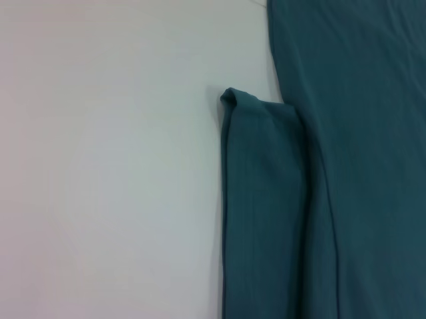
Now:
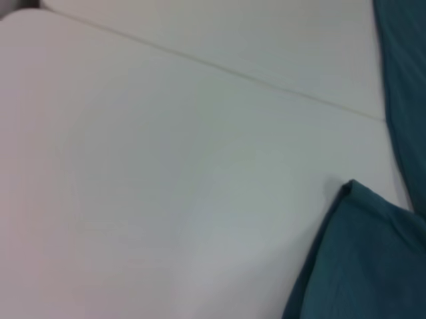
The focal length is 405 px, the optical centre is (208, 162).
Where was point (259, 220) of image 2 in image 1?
[123, 86]
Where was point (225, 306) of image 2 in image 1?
[76, 162]
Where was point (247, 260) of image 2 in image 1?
[106, 123]
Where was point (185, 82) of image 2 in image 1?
out of view
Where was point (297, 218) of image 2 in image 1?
[165, 88]
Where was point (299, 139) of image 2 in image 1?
[176, 12]
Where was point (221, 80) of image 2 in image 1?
out of view
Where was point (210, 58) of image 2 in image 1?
out of view
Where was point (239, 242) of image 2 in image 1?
[99, 105]
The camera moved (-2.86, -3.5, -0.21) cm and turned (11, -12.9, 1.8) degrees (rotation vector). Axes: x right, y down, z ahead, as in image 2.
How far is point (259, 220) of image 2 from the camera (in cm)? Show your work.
In image 1: (123, 86)
Lens distortion: small
Corrected for the turn = (123, 86) rotated by (-11, 12.9, -1.8) degrees = (215, 167)
Shift in y = 167 - 220 = -53 px
Pixels from centre = 167 - 162 = 5 px
Depth = (focal length * move down - pixels from centre * move ahead) / shift = (405 * (-3.5) - 5 * (-0.21)) / (-53) = (-1417.5 - (-1.05)) / (-53) = -1416.45 / (-53) = 26.7 cm
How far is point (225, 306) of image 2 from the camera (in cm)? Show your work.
In image 1: (76, 162)
Lens distortion: small
Corrected for the turn = (76, 162) rotated by (-11, 12.9, -1.8) degrees = (171, 242)
Shift in y = 242 - 306 = -64 px
Pixels from centre = 242 - 162 = 80 px
Depth = (focal length * move down - pixels from centre * move ahead) / shift = (405 * (-3.5) - 80 * (-0.21)) / (-64) = (-1417.5 - (-16.8)) / (-64) = -1400.7 / (-64) = 21.9 cm
